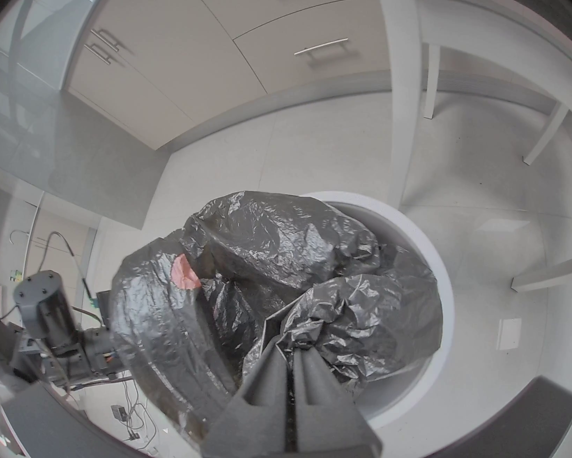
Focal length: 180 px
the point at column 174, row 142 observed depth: 90.4 centimeters
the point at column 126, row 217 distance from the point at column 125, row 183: 17.9 centimeters
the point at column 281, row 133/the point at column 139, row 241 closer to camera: the point at column 281, row 133
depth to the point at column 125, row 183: 75.4 centimeters
